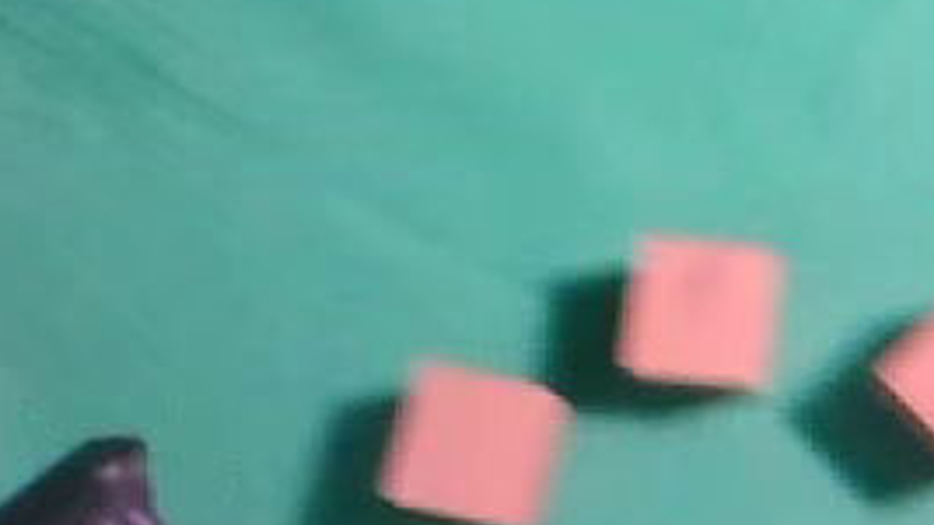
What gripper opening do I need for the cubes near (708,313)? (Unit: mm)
33 millimeters

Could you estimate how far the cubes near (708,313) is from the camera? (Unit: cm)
37.1 centimeters

